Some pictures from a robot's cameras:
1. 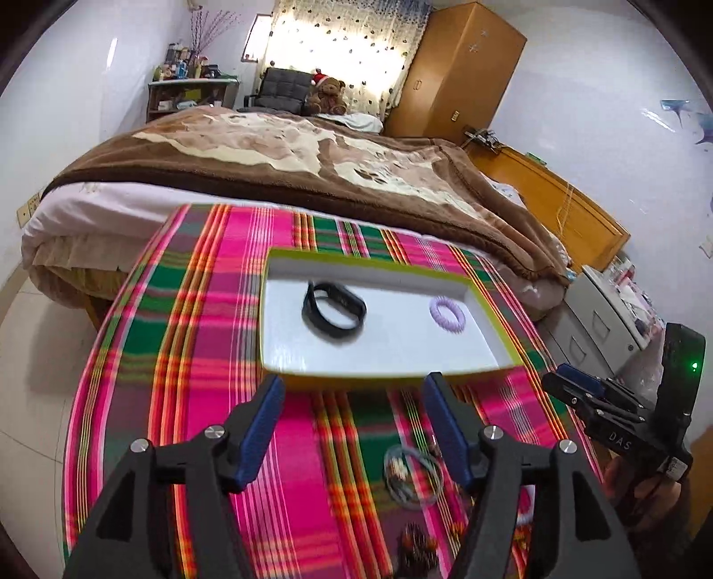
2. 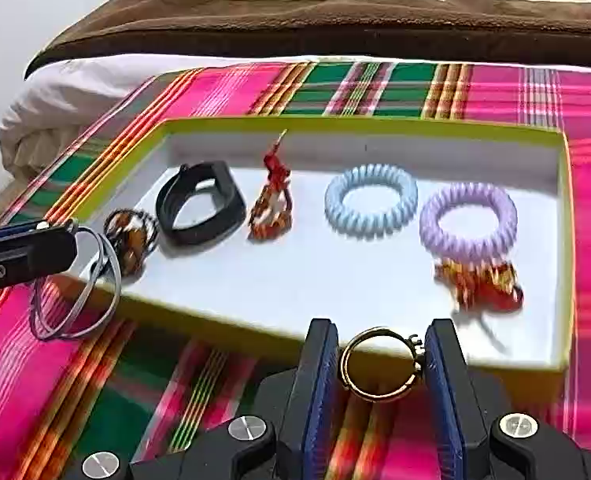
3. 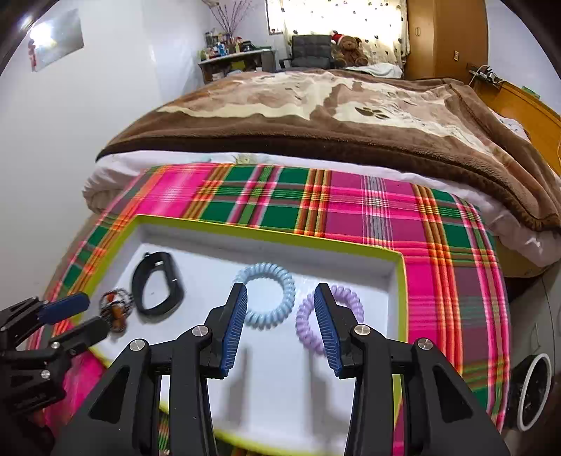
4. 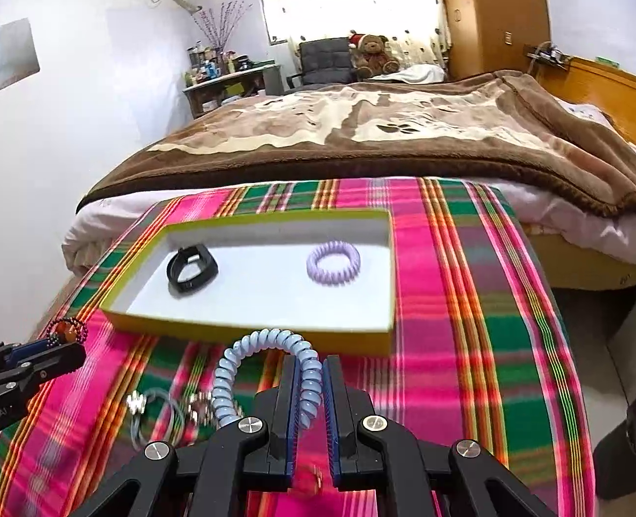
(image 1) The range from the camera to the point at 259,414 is 3.4 in.
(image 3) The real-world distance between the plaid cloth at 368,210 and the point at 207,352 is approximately 8.2 in.
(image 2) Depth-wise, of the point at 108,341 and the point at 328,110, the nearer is the point at 108,341.
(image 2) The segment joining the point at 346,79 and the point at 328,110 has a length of 2.0 in.
